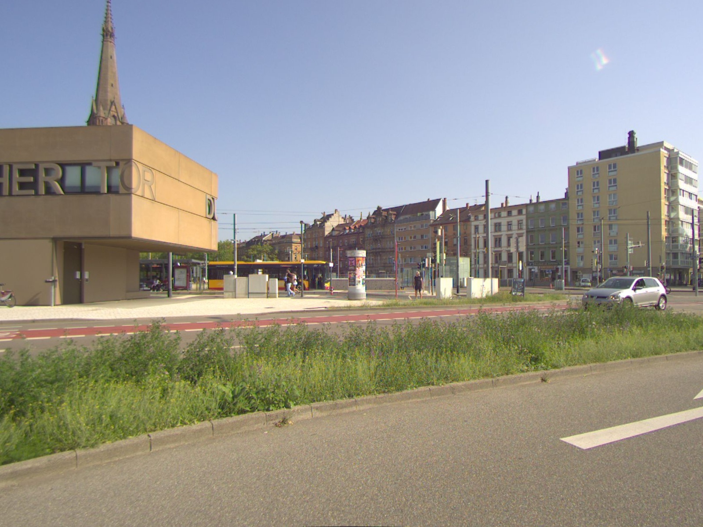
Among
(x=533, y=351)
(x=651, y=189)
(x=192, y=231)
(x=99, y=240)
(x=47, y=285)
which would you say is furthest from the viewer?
(x=651, y=189)

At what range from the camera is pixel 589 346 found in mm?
6981

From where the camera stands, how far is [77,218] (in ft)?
61.2

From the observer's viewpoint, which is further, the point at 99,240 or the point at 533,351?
the point at 99,240

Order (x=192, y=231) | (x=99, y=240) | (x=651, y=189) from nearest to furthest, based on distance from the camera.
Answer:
(x=99, y=240), (x=192, y=231), (x=651, y=189)

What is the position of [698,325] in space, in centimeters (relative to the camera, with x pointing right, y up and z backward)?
(687, -117, -850)

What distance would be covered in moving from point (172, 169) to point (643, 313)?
2095 centimetres

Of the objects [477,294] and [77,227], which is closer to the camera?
[77,227]

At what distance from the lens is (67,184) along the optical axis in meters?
20.9

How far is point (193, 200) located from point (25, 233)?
314 inches

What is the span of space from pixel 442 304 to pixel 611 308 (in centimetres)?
1031

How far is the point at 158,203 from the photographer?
2092 centimetres

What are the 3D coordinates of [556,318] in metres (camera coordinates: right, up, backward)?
(4.27, -1.10, -8.95)

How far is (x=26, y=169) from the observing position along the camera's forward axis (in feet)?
63.5

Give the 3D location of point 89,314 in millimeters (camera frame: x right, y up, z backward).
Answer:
(-9123, -1720, -15134)

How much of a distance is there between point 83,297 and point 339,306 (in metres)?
12.4

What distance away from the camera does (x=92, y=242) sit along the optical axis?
69.9 ft

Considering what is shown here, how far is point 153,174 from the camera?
67.4ft

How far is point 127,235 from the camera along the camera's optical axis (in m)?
18.5

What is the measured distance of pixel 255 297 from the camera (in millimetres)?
24832

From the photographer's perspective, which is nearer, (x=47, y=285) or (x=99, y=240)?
(x=47, y=285)

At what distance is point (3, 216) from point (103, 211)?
4.61 meters

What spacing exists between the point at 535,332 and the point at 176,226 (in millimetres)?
19951
